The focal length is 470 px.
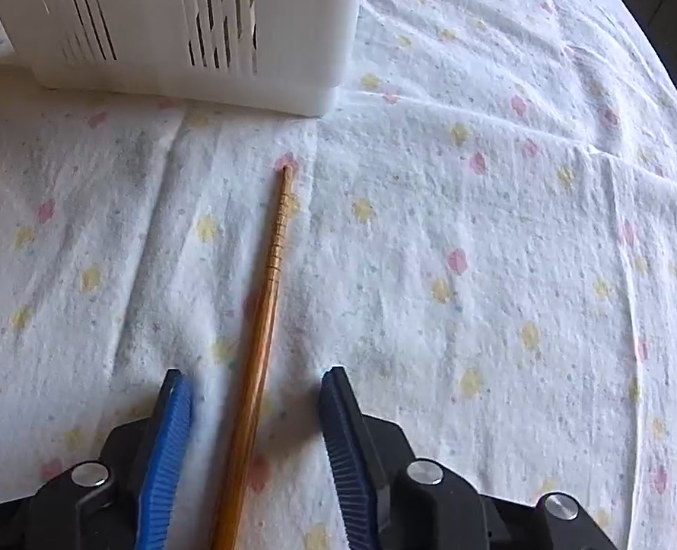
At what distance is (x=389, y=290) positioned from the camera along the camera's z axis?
14.5 cm

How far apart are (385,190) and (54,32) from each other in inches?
5.35

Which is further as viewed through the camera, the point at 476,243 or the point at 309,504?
the point at 476,243

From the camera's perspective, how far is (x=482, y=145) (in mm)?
175

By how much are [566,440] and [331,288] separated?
9.3 centimetres

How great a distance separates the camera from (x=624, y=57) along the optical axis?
0.768 ft

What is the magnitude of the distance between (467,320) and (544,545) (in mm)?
86

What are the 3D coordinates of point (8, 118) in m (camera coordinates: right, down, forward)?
(-0.136, -0.068, 0.154)

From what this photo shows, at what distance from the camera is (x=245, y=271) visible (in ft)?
0.461

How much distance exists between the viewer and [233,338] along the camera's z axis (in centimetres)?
13.2

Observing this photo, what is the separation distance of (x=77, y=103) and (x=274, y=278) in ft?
0.369

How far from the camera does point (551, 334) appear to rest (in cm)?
14.7

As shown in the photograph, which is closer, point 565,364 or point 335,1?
point 335,1

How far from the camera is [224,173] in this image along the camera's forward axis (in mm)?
153

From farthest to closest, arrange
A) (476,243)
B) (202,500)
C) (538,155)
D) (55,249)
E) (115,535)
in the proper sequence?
(538,155), (476,243), (55,249), (202,500), (115,535)

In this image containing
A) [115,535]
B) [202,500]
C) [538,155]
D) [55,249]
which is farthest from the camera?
[538,155]

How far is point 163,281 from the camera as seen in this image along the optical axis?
0.135 meters

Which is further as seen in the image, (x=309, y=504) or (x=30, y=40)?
(x=30, y=40)

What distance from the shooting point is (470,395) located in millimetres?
135

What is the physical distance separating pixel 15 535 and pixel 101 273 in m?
0.093

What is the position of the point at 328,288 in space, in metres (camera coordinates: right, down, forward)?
(-0.003, 0.004, 0.142)

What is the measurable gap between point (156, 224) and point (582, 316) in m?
0.150

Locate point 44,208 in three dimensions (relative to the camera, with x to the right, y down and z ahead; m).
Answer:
(-0.102, -0.024, 0.140)
